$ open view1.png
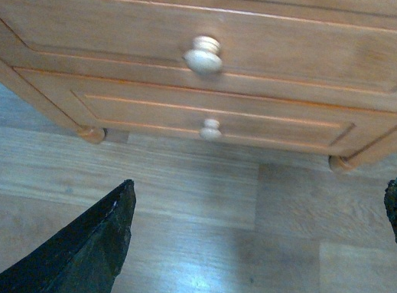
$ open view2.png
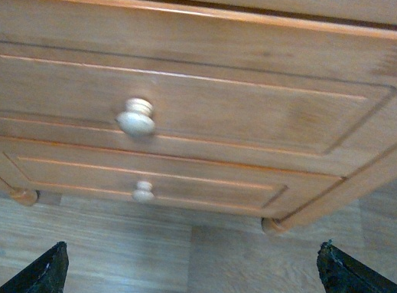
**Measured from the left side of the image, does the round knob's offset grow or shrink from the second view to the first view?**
Grow

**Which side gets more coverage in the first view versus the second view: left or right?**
Left

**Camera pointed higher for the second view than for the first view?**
Yes

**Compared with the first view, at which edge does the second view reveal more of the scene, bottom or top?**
Top

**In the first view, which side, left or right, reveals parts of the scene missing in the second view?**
Left

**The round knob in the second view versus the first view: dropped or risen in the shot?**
Dropped

